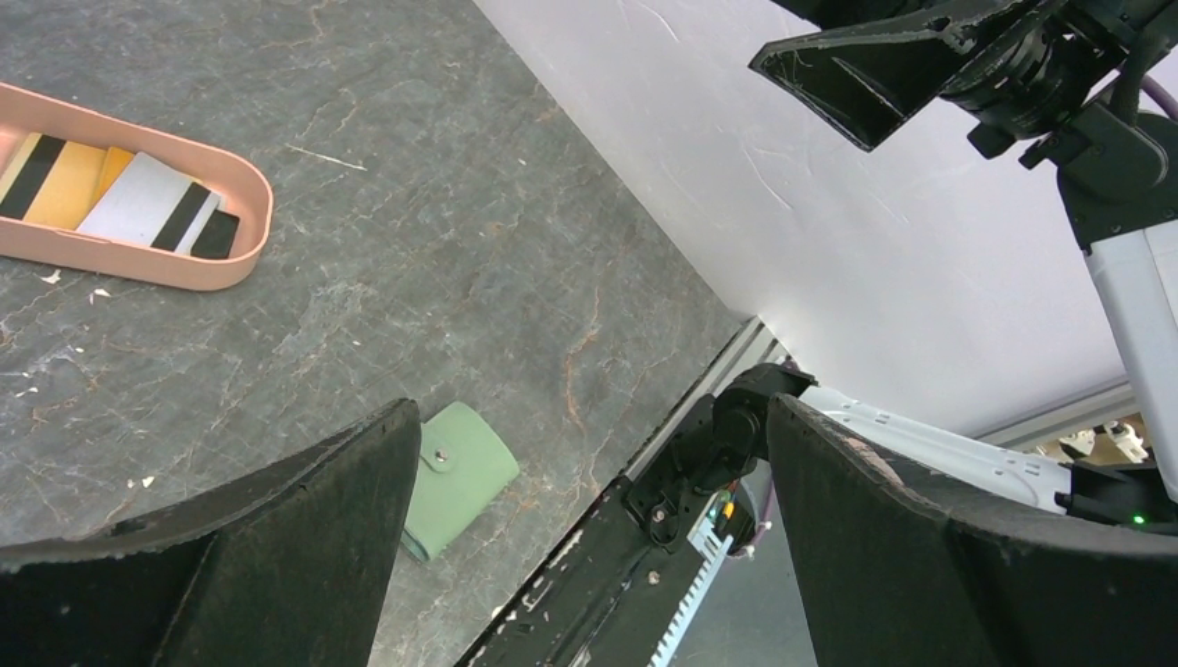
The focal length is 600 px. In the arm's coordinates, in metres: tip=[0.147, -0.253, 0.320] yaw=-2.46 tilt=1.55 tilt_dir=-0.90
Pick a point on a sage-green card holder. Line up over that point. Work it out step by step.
Sage-green card holder: at (468, 468)
Going straight down, the gripper lands at: (297, 636)
Gap right in the image ≈ 0.084 m
Gap up in the image ≈ 0.121 m
Image right, in the arm's axes = (cos(yaw), sin(yaw)) = (cos(-2.46), sin(-2.46)) = (-0.777, -0.630)
Image up, in the arm's axes = (-sin(yaw), cos(yaw)) = (0.630, -0.777)
Move = gap right * image right + gap up * image up = 0.084 * (-0.777, -0.630) + 0.121 * (0.630, -0.777) = (0.011, -0.147) m
New position = tip + move = (0.147, -0.253) + (0.011, -0.147) = (0.158, -0.400) m
Distance to move = sqrt(0.011^2 + (-0.147)^2) = 0.147 m
Already lined up (within 0.02 m)? 0.147 >= 0.02, so no
